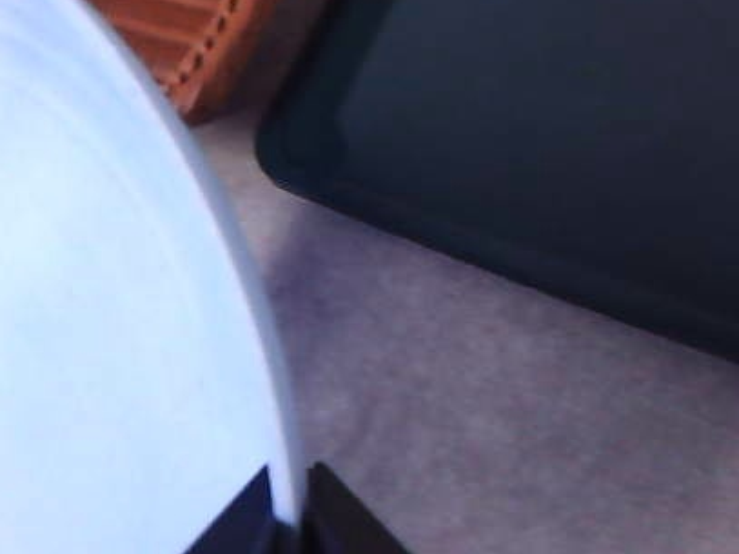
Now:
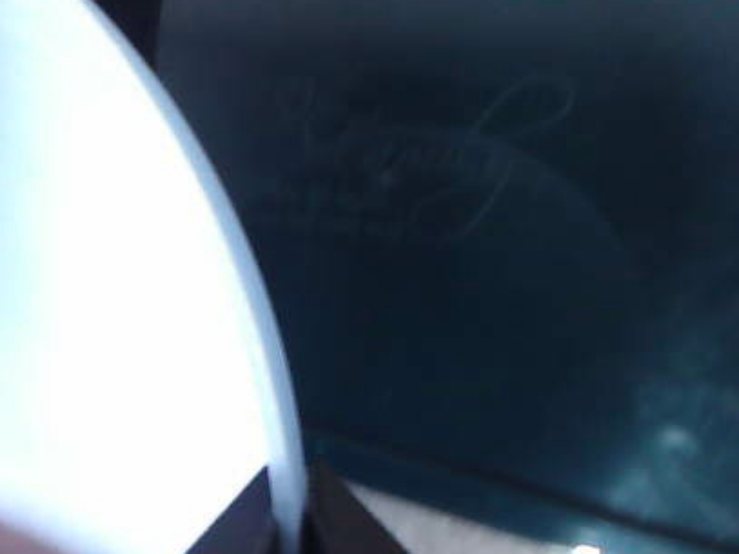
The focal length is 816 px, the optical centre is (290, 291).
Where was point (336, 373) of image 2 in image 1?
[520, 205]
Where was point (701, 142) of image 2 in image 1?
out of view
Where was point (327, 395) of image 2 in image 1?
[509, 217]
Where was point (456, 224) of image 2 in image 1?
[637, 132]
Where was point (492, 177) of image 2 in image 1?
[670, 110]
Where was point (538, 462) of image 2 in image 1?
[654, 276]
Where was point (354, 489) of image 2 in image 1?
[511, 278]
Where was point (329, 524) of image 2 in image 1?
on the gripper
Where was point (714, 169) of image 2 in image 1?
out of view
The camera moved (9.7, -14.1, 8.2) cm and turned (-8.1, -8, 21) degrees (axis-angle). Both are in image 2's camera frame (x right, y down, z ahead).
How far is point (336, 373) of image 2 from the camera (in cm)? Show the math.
In image 1: (520, 205)
Lens distortion: small
Without the rotation = (520, 205) rotated by (8.1, 8, -21) degrees = (583, -25)
Disparity in y = -25 - 373 = -398 px
Pixels from centre = -25 - 291 = -316 px
Depth = (focal length * move down - pixels from centre * move ahead) / disparity = (816 * (-14.1) - (-316) * 8.2) / (-398) = (-11505.6 - (-2591.2)) / (-398) = -8914.4 / (-398) = 22.4 cm
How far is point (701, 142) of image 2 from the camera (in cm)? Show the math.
In image 1: out of view, so can't triangulate
Depth by eye ~ 17.6 cm
